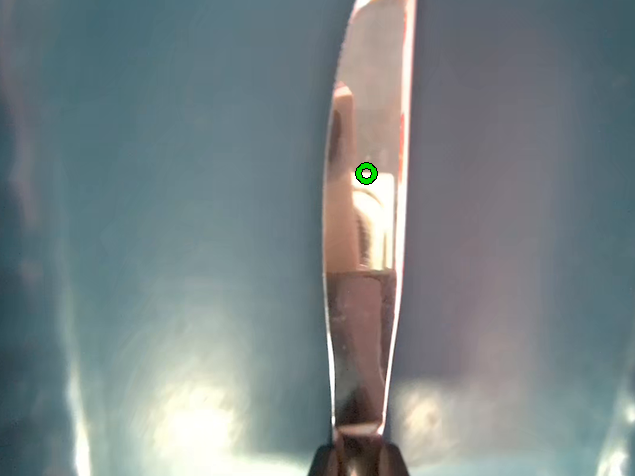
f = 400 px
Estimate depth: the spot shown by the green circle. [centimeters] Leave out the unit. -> 8.1
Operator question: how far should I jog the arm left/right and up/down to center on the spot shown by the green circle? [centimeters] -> 0.3 right / 6.3 up
